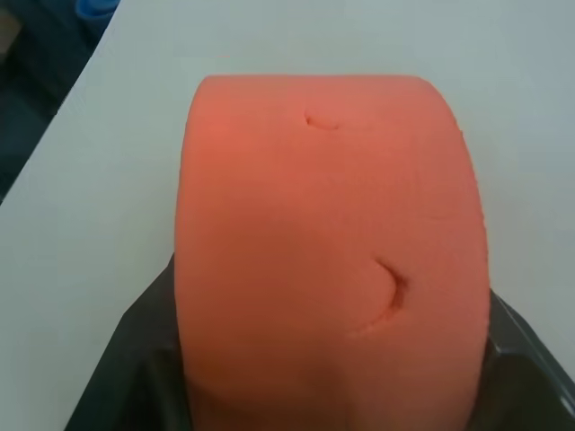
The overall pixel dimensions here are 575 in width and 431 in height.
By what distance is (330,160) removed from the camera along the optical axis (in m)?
0.062

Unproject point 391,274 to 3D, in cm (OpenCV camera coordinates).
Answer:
(1.7, 0.9, 5.7)

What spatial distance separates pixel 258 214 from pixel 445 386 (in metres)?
0.041

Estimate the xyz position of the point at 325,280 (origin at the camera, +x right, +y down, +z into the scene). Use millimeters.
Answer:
(6, 10, 56)

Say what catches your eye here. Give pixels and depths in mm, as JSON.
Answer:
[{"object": "block", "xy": [333, 250], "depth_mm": 56}]

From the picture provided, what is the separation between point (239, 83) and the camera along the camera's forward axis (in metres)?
0.074

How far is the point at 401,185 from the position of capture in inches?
2.36

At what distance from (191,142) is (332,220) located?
0.030m

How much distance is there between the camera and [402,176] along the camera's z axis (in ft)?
0.199

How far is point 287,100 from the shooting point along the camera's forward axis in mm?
69

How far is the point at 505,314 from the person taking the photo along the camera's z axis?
0.211ft

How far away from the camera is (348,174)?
6.0 cm

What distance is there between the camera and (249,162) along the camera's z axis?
6.1 cm
